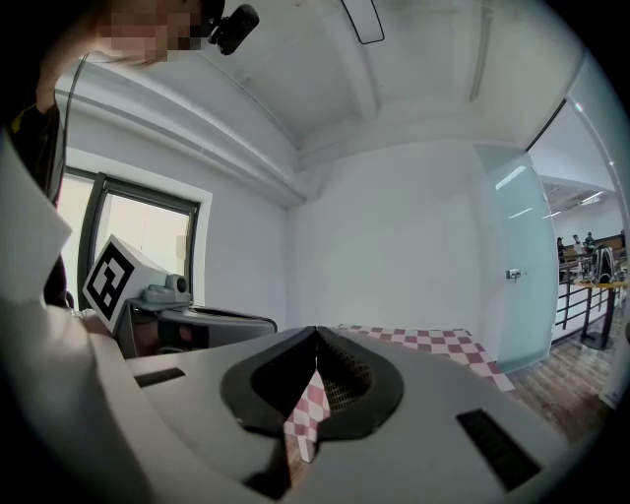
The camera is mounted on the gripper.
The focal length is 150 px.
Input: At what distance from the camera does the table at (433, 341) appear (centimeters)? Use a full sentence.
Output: The table at (433, 341) sits 56.8 cm from the camera.
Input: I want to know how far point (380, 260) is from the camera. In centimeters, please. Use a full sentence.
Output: In camera coordinates, point (380, 260) has a depth of 142.2 cm.
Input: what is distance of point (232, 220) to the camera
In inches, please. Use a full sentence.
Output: Point (232, 220) appears at a camera distance of 50.4 in.
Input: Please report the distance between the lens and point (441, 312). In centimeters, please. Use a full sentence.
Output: From the viewpoint of this photo, point (441, 312) is 109.5 cm away.
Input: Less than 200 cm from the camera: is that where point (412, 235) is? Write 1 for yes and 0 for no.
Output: 1
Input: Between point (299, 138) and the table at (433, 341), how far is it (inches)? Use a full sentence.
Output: The Euclidean distance from the table at (433, 341) to point (299, 138) measures 120.3 in.
